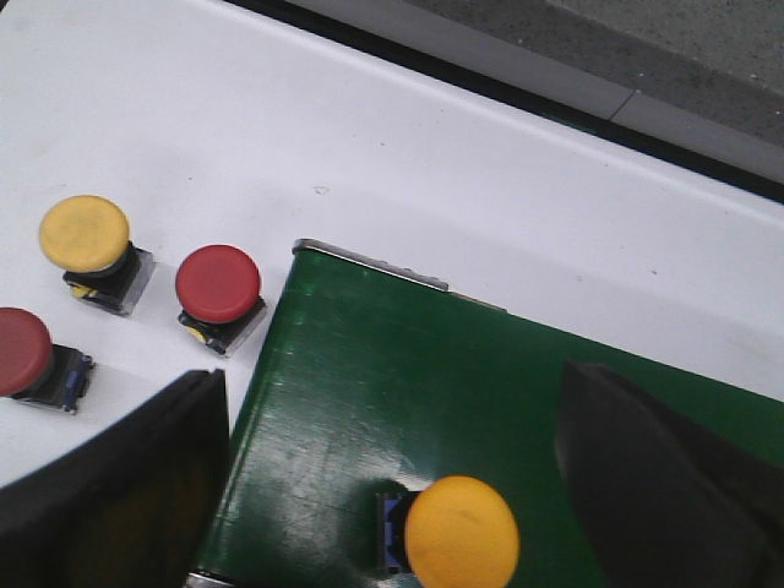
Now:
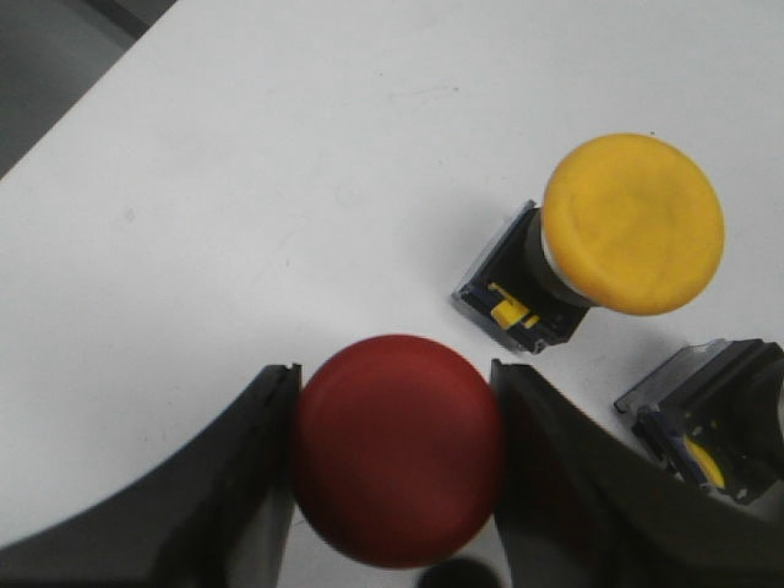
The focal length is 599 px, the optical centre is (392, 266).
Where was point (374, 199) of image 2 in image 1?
[22, 257]
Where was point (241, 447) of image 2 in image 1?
on the gripper
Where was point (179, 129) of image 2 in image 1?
out of view
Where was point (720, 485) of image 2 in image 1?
[203, 342]
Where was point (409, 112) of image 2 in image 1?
[37, 204]
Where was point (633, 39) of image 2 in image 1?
[173, 130]
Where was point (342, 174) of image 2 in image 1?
out of view
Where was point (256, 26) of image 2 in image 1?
out of view
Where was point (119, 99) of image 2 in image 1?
out of view
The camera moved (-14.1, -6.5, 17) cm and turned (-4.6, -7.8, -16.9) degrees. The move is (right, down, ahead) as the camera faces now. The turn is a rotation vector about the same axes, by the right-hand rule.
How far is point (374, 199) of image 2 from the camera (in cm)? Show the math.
Match in image 1: (22, 257)
Lens distortion: small
Corrected for the turn = (22, 257) rotated by (4.6, 7.8, 16.9) degrees = (146, 122)
Parallax in x = 146 - 374 = -228 px
Pixels from centre = 146 - 392 = -246 px
Depth = (focal length * move right - pixels from centre * move ahead) / parallax = (599 * (-14.1) - (-246) * 17) / (-228) = (-8445.9 - (-4182)) / (-228) = -4263.9 / (-228) = 18.7 cm
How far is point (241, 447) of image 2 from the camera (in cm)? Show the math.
Match in image 1: it moves with the camera, so can't triangulate
Depth: about 8.6 cm
